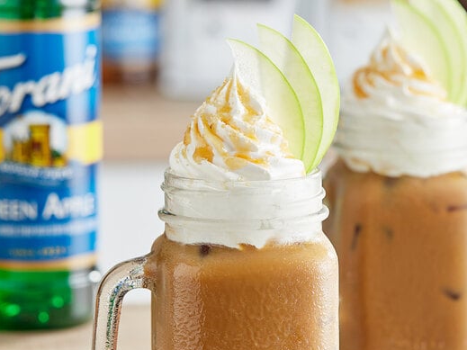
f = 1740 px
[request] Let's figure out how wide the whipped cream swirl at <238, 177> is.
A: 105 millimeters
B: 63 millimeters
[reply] B
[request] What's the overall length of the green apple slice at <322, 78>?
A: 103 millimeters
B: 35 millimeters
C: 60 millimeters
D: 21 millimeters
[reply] C
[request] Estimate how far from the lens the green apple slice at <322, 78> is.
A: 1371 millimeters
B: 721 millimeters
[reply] B
